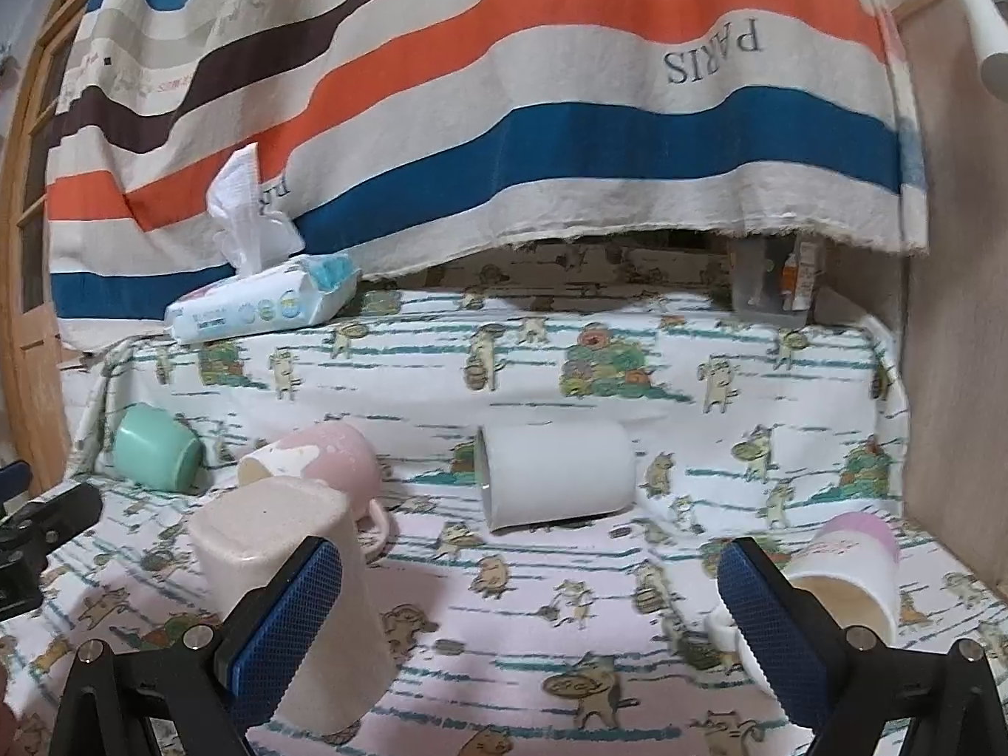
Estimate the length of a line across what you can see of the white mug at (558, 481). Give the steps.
True span ≈ 7.7 cm
Opposite edges: (549, 421), (564, 522)
Apparent span = √((564 − 549)² + (522 − 421)²) = 102 px
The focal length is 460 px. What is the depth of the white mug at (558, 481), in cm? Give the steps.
Depth = focal length × true span / apparent span = 460 × 7.7 / 102 = 34.7 cm
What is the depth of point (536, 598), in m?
0.265
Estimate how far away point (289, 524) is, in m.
0.154
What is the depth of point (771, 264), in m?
0.333
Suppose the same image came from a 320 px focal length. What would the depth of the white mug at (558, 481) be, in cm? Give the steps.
Depth = focal length × true span / apparent span = 320 × 7.7 / 102 = 24.2 cm
